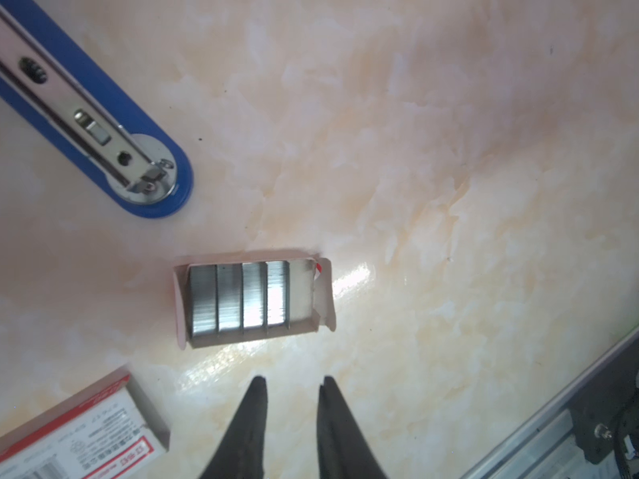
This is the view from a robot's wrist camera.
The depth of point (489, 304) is 0.22 m.
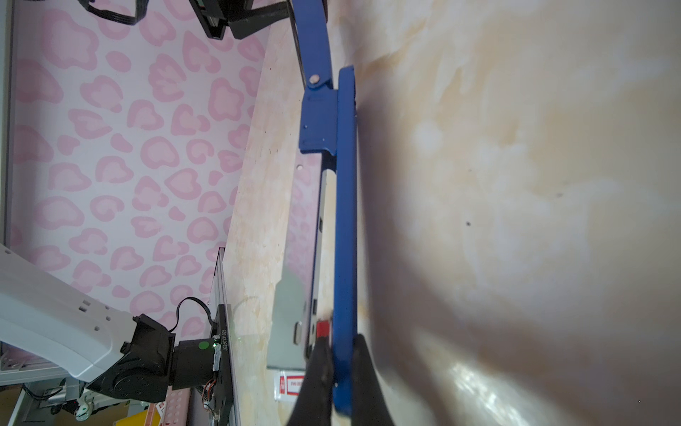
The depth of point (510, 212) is 0.07 m.
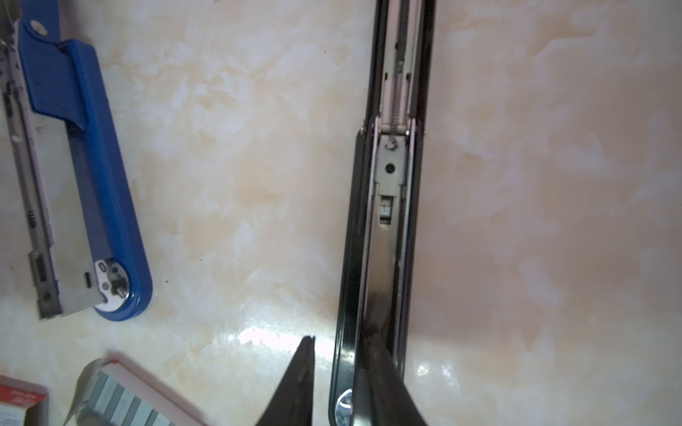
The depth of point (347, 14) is 0.12 m.
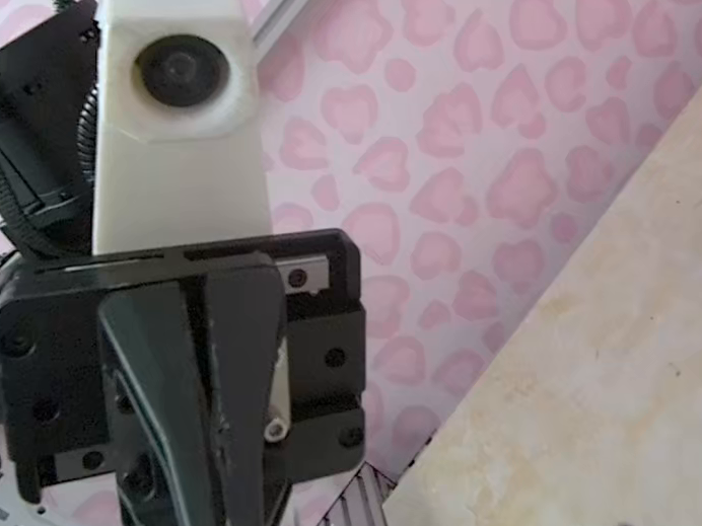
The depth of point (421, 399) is 0.84 m.
